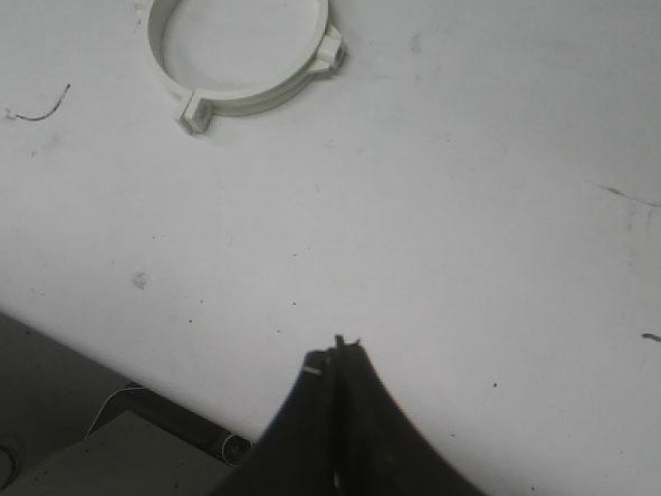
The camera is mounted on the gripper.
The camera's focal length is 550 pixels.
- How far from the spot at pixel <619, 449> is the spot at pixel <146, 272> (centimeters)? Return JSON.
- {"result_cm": 28.0}
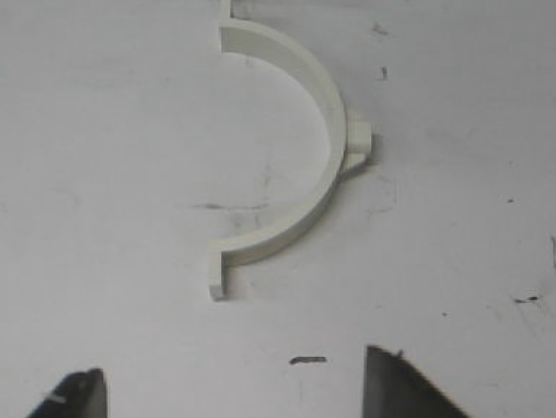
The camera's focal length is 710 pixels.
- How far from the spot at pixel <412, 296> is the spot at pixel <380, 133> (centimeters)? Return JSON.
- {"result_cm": 8.3}
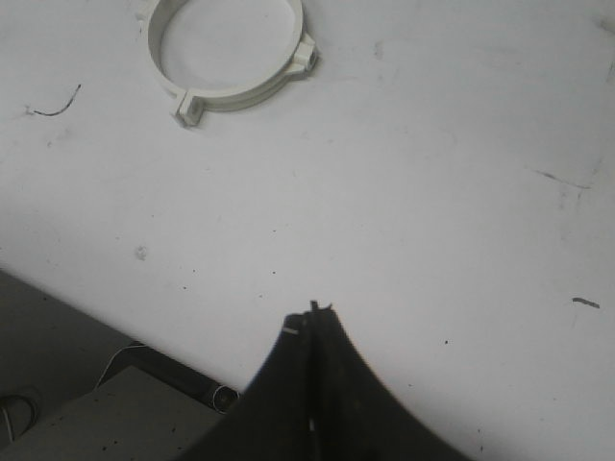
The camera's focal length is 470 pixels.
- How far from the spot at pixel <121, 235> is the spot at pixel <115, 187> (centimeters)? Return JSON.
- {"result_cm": 3.9}
